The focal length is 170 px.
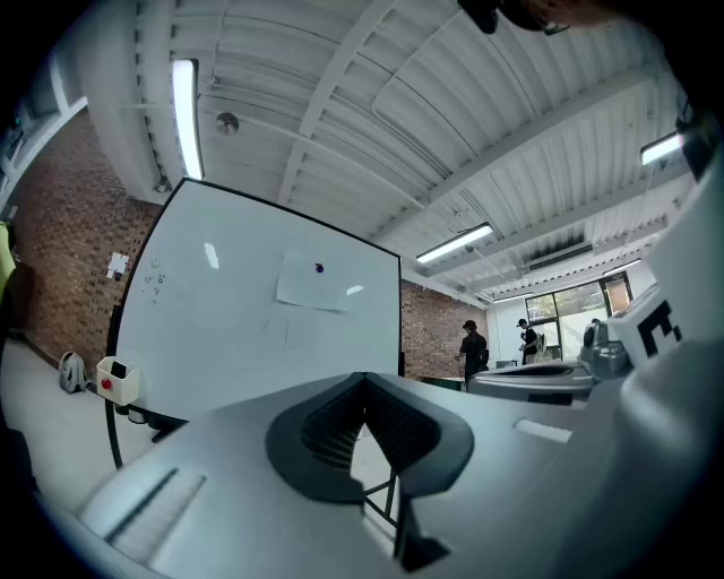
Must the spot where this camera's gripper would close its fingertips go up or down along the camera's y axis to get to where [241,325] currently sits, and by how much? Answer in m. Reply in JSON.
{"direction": "down", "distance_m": 0.067}

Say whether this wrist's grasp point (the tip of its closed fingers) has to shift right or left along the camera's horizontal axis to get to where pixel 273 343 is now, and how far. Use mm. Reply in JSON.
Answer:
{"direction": "left", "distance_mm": 305}

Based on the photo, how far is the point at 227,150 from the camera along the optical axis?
4.056 ft

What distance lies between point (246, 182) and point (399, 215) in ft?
6.667

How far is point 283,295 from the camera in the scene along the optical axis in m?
0.582

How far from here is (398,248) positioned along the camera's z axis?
2.941m

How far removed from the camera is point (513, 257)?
281.0 cm

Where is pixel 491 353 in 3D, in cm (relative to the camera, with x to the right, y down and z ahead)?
(438.4, 222.2, 476.0)

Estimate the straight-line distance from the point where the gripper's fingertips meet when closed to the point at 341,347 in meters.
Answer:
0.587

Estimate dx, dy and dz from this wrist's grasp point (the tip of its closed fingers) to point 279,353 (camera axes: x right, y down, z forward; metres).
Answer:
(-0.285, 0.169, 0.416)

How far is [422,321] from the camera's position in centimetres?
329.6

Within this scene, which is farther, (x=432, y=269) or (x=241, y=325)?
(x=432, y=269)

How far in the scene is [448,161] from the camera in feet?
4.497

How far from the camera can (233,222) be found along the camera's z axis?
529mm

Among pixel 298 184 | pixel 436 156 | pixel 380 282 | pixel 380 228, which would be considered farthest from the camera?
pixel 380 228

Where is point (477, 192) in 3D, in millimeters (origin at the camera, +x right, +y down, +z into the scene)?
(1392, -1143, 1663)

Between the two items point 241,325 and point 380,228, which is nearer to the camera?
point 241,325

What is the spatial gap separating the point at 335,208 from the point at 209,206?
1867 mm

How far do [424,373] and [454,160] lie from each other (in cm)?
339.0

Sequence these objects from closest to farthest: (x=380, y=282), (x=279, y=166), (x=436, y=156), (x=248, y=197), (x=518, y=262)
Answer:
(x=248, y=197)
(x=380, y=282)
(x=436, y=156)
(x=279, y=166)
(x=518, y=262)

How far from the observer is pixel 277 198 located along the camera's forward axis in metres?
1.990

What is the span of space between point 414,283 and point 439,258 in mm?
709

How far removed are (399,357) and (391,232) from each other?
6.134 ft

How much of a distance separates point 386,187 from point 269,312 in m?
1.858

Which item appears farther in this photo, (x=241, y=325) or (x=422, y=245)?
(x=422, y=245)

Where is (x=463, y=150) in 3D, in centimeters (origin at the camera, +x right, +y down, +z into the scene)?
(97.1, -131.4, 123.2)

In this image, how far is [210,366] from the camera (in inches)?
15.43
